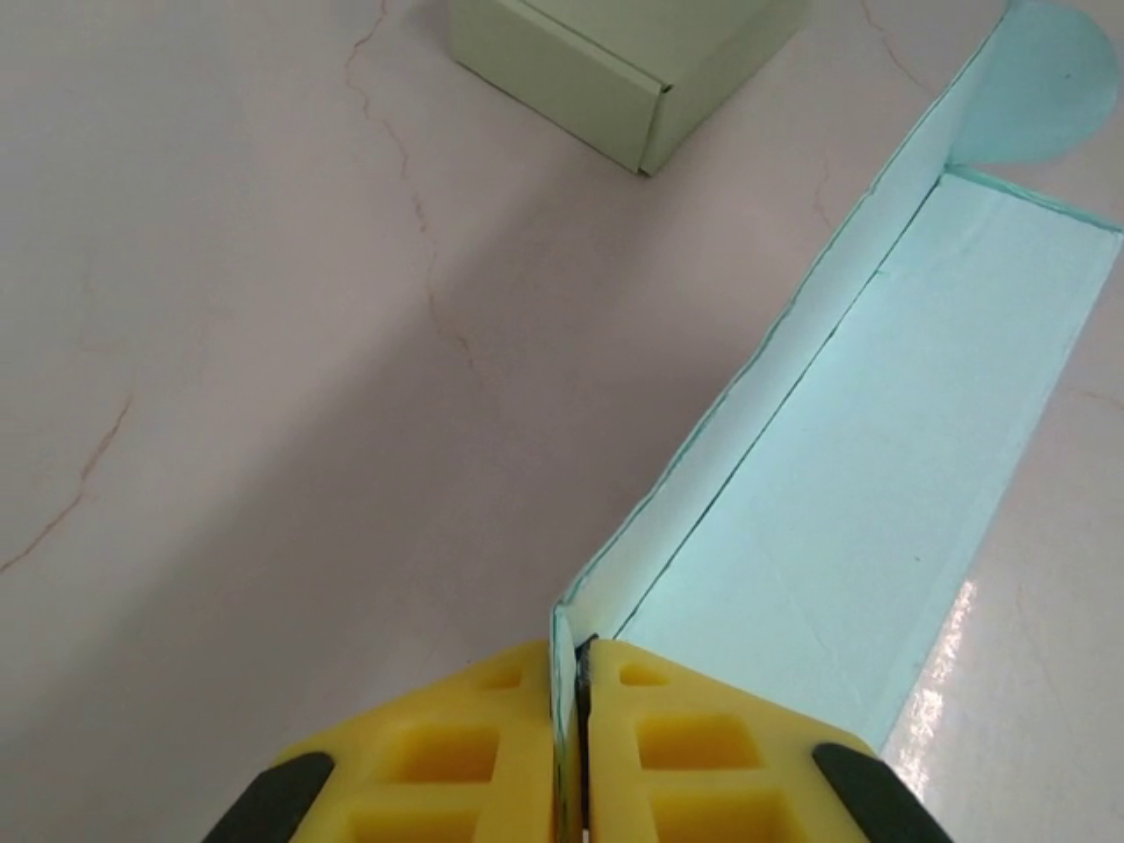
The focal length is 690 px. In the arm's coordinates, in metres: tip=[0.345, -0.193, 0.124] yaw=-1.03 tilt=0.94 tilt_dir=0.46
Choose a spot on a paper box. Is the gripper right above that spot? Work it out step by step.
Paper box: pixel (794, 557)
Where the gripper would land: (532, 730)
Gap right in the image ≈ 0.037 m
Gap up in the image ≈ 0.019 m
Image right, in the arm's axes = (cos(yaw), sin(yaw)) = (cos(-1.03), sin(-1.03)) = (0.515, -0.857)
Image up, in the arm's axes = (-sin(yaw), cos(yaw)) = (0.857, 0.515)
Move = gap right × image right + gap up × image up = 0.037 × (0.515, -0.857) + 0.019 × (0.857, 0.515) = (0.035, -0.022) m
New position = tip + move = (0.345, -0.193) + (0.035, -0.022) = (0.380, -0.215) m
Distance to move = √(0.035² + (-0.022)²) = 0.041 m
Lined up (within 0.02 m)? 0.041 ≥ 0.02, so no
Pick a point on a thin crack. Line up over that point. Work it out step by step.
Thin crack: pixel (111, 434)
Where the gripper would land: (532, 730)
Gap right in the image ≈ -0.131 m
Gap up in the image ≈ 0.082 m
Image right, in the arm's axes = (cos(yaw), sin(yaw)) = (cos(-1.03), sin(-1.03)) = (0.515, -0.857)
Image up, in the arm's axes = (-sin(yaw), cos(yaw)) = (0.857, 0.515)
Move = gap right × image right + gap up × image up = -0.131 × (0.515, -0.857) + 0.082 × (0.857, 0.515) = (0.003, 0.154) m
New position = tip + move = (0.345, -0.193) + (0.003, 0.154) = (0.348, -0.039) m
Distance to move = √(0.003² + 0.154²) = 0.154 m
Lined up to begin with (within 0.02 m)? 0.154 ≥ 0.02, so no
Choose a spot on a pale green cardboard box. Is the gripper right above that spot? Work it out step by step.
Pale green cardboard box: pixel (626, 74)
Where the gripper would land: (532, 730)
Gap right in the image ≈ 0.028 m
Gap up in the image ≈ 0.216 m
Image right, in the arm's axes = (cos(yaw), sin(yaw)) = (cos(-1.03), sin(-1.03)) = (0.515, -0.857)
Image up, in the arm's axes = (-sin(yaw), cos(yaw)) = (0.857, 0.515)
Move = gap right × image right + gap up × image up = 0.028 × (0.515, -0.857) + 0.216 × (0.857, 0.515) = (0.200, 0.087) m
New position = tip + move = (0.345, -0.193) + (0.200, 0.087) = (0.545, -0.106) m
Distance to move = √(0.200² + 0.087²) = 0.218 m
Lined up (within 0.02 m)? 0.218 ≥ 0.02, so no
